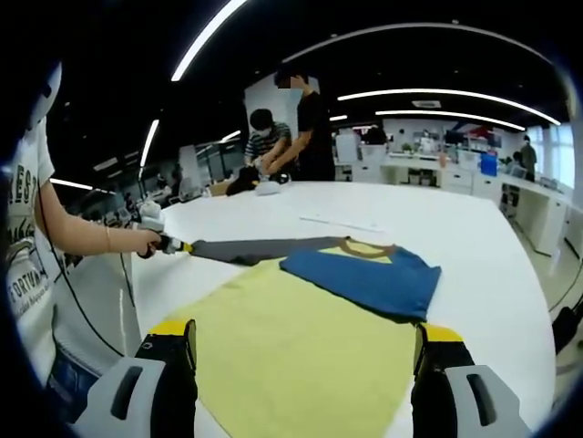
400 in: is the point at <218, 155> farther than that from the camera? -> no
Depth to the point at <346, 331>, please. -> ~8.9 in
Tell me the depth offset from the point at <261, 196> to the point at <356, 150>. -> ~46.2 in
